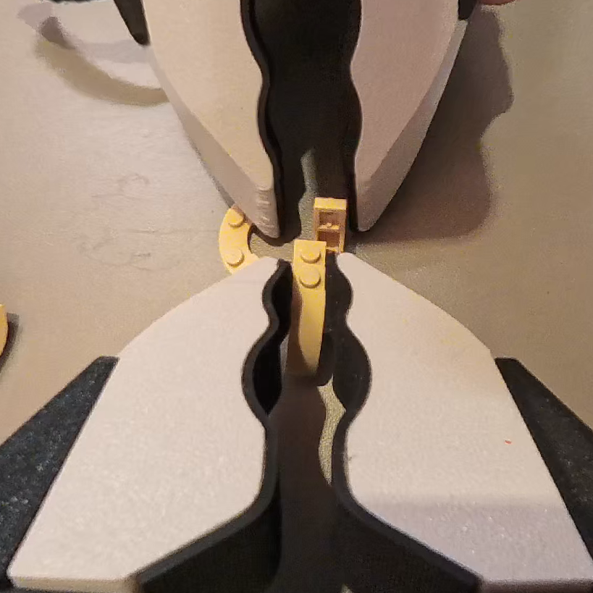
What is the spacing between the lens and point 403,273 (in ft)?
0.518

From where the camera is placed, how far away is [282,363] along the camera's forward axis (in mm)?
151

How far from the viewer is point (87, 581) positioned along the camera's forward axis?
62 millimetres

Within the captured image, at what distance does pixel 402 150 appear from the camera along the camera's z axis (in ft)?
0.467

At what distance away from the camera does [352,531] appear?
0.226 ft

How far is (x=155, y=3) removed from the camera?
0.125m

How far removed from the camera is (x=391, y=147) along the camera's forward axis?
138 millimetres

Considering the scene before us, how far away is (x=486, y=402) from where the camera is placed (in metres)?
0.085
